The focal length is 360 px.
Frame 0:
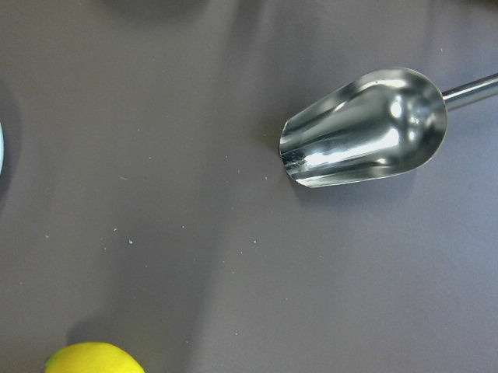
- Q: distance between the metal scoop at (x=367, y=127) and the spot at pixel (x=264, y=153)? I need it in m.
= 0.097
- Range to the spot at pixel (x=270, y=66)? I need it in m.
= 0.360
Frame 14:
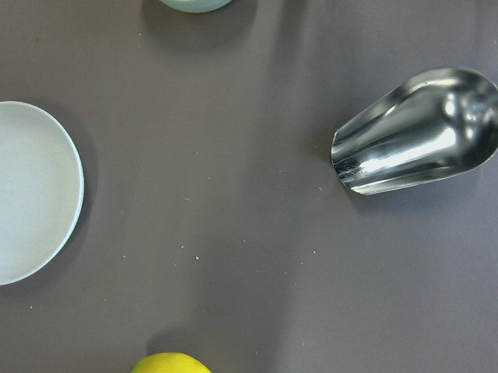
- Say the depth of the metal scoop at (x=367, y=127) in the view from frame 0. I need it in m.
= 0.330
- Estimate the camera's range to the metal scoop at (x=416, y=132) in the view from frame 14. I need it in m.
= 0.326
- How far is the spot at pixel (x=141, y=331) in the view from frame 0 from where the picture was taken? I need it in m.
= 0.333
